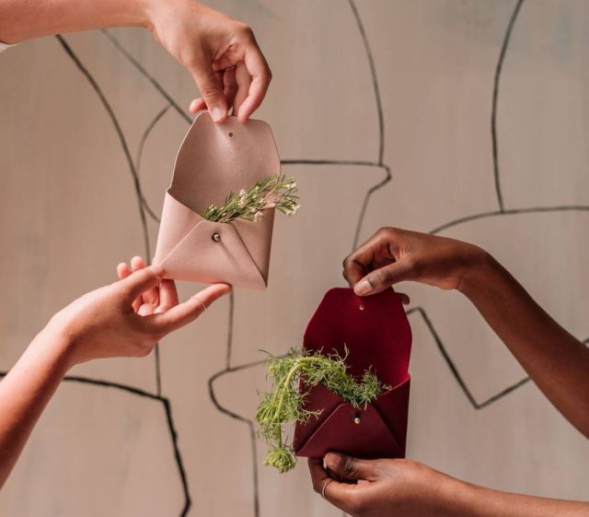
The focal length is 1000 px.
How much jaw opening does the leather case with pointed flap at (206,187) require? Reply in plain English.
9.4 cm or so.
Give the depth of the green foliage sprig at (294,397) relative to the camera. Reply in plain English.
Estimated at 85.7 cm.
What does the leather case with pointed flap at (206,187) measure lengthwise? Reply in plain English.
About 14.5 cm.
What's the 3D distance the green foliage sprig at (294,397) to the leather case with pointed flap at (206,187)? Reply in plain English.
Estimated: 19.9 cm.
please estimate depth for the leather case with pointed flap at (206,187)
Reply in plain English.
Estimated at 87.7 cm.
